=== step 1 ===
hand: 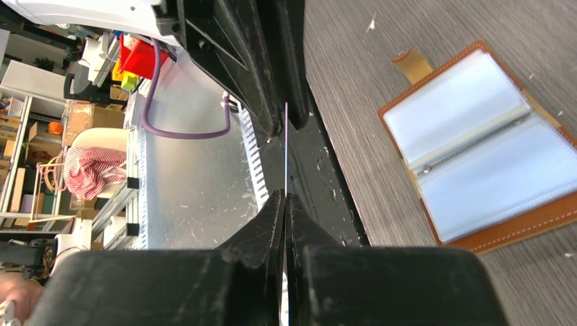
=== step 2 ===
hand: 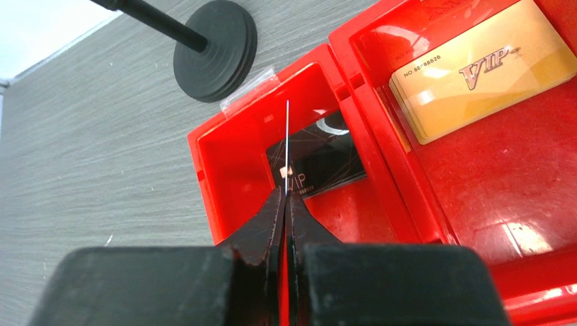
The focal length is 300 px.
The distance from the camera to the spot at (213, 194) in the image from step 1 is 47.4 centimeters.
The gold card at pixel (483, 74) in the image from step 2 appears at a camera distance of 18.4 centimeters.
